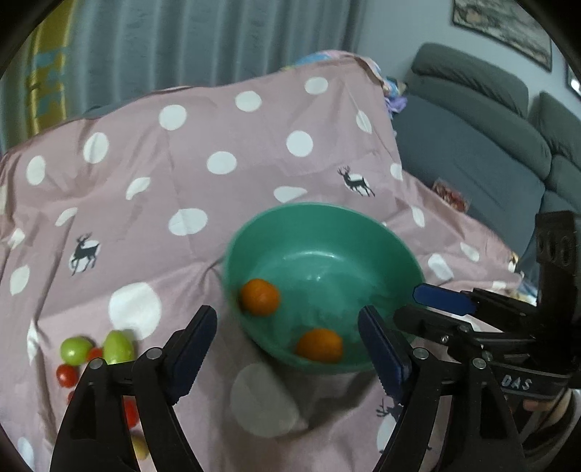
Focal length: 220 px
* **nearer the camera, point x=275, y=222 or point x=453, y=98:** Point x=275, y=222.
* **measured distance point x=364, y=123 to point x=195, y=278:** 553 mm.
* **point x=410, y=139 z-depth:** 584 mm.
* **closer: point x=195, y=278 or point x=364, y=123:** Point x=195, y=278.
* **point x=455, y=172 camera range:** 506 mm.
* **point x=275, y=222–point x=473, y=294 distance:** 224 mm.
